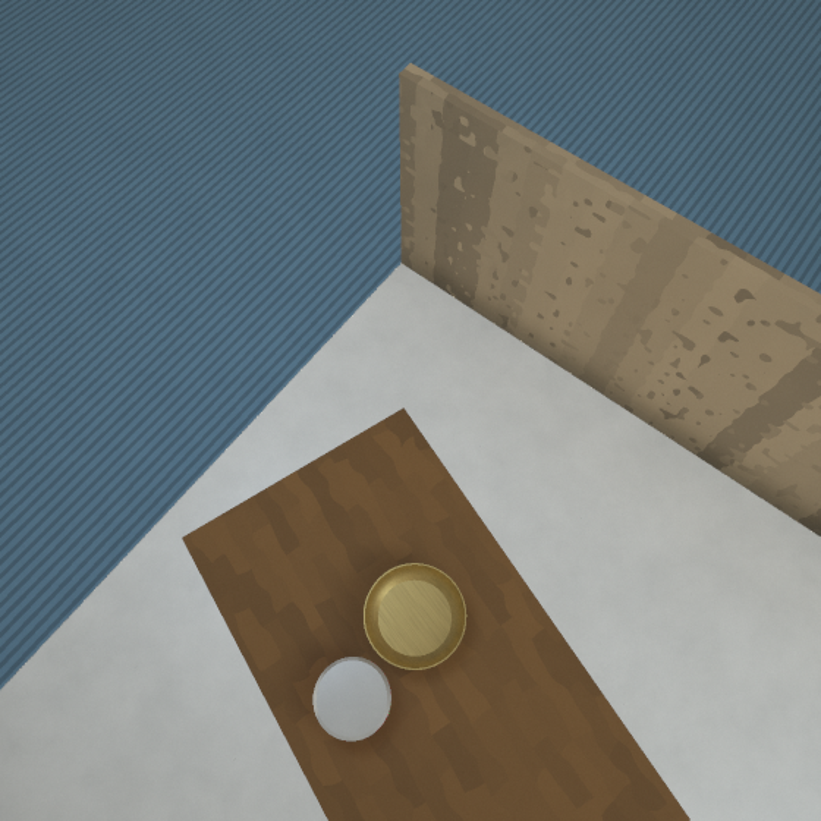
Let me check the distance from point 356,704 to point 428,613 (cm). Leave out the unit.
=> 12.9
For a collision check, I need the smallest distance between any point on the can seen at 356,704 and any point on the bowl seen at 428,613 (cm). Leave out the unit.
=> 1.0
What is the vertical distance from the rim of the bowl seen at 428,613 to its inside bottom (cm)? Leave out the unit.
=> 2.2
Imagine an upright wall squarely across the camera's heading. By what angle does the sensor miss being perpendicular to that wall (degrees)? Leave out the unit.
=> 23
